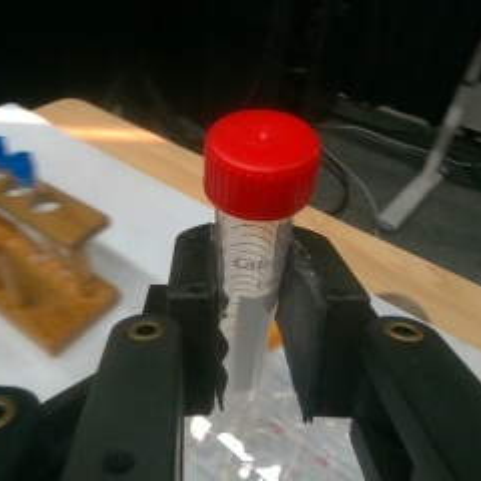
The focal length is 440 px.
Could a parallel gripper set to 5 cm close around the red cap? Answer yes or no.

yes

